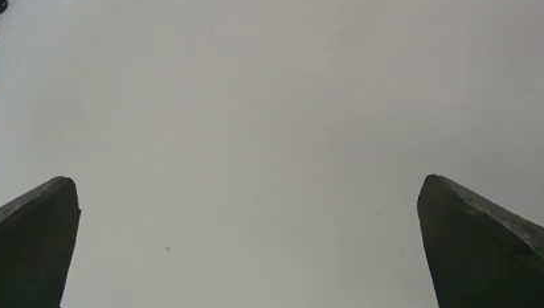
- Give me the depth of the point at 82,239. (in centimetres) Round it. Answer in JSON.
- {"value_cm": 45}
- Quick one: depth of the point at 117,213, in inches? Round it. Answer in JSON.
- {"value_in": 18}
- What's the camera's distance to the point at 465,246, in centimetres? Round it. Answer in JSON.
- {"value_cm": 12}
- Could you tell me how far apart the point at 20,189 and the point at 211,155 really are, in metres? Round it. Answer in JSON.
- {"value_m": 0.18}
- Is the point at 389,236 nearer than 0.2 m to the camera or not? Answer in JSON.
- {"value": false}
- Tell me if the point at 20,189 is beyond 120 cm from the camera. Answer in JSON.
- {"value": false}
